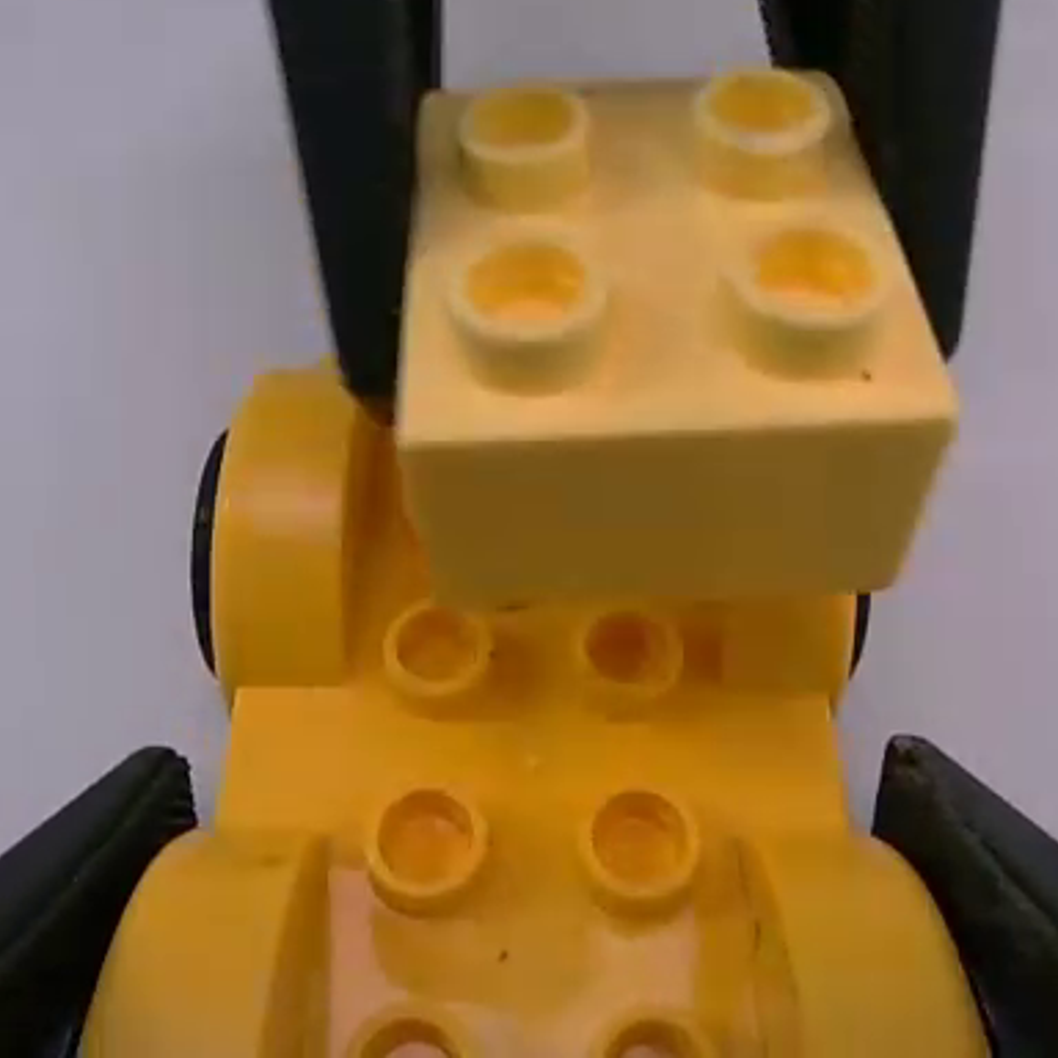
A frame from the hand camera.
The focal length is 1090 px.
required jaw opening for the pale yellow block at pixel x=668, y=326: 1.2 inches
